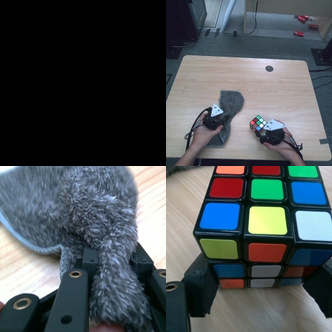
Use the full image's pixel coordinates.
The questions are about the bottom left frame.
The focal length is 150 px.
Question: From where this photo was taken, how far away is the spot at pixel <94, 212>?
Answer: Approx. 0.094 meters.

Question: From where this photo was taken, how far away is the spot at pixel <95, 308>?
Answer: Approx. 0.070 meters.

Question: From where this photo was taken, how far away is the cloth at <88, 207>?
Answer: Approx. 0.096 meters.

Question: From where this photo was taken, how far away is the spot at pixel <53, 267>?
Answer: Approx. 0.111 meters.

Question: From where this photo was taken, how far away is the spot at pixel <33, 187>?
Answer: Approx. 0.152 meters.

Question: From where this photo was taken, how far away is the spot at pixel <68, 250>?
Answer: Approx. 0.102 meters.

